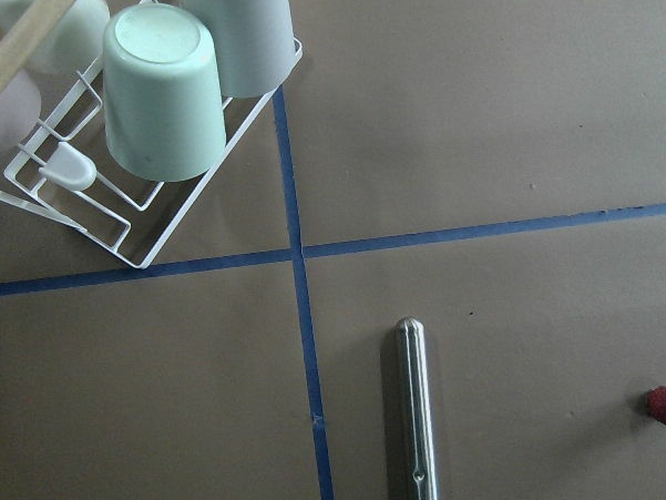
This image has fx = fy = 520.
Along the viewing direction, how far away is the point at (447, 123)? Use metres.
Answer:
~0.441 m
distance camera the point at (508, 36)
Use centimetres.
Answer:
~45.4 cm
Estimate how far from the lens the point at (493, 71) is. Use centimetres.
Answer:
~44.9 cm
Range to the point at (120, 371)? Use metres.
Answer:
~0.401 m
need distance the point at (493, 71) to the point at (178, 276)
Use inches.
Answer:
~12.5 in
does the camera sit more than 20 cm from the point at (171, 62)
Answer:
yes
